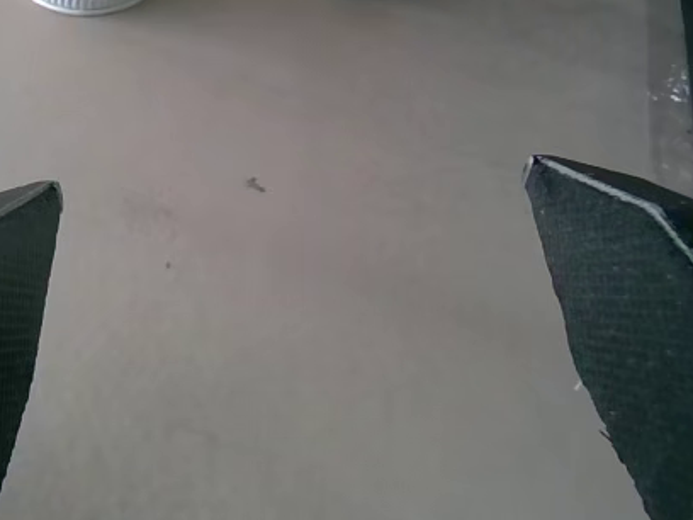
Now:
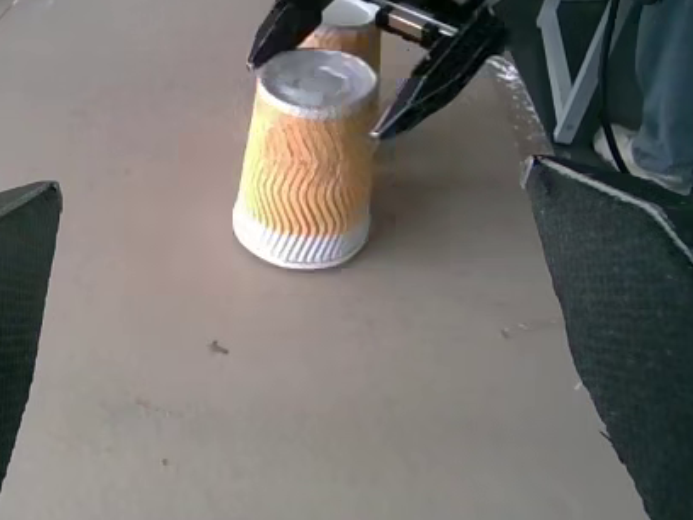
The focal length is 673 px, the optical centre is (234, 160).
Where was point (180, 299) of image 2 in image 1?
[233, 134]
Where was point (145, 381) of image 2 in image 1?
[173, 193]
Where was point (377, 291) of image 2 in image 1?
[436, 180]
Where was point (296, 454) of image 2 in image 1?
[296, 297]
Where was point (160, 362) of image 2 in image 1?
[193, 181]
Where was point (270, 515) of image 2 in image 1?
[251, 340]
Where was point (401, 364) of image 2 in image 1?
[435, 252]
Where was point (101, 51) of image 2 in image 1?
out of view
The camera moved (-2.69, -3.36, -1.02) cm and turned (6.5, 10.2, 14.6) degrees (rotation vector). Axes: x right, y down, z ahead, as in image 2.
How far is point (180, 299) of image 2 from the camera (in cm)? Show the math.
Match in image 1: (233, 134)
Lens distortion: small
With the camera's turn undone = (233, 134) rotated by (-6.5, -10.2, -14.6) degrees = (116, 227)
Parallax in y = 227 - 299 = -72 px
Pixels from centre = 227 - 160 = 67 px
Depth = (focal length · move down - pixels from centre · move ahead) / parallax = (673 · (-3.36) - 67 · (-1.02)) / (-72) = (-2261.28 - (-68.34)) / (-72) = -2192.94 / (-72) = 30.5 cm
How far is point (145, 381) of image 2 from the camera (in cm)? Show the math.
Match in image 1: (173, 193)
Lens distortion: small
With the camera's turn undone = (173, 193) rotated by (-6.5, -10.2, -14.6) degrees = (69, 303)
Parallax in y = 303 - 381 = -78 px
Pixels from centre = 303 - 160 = 143 px
Depth = (focal length · move down - pixels from centre · move ahead) / parallax = (673 · (-3.36) - 143 · (-1.02)) / (-78) = (-2261.28 - (-145.86)) / (-78) = -2115.42 / (-78) = 27.1 cm
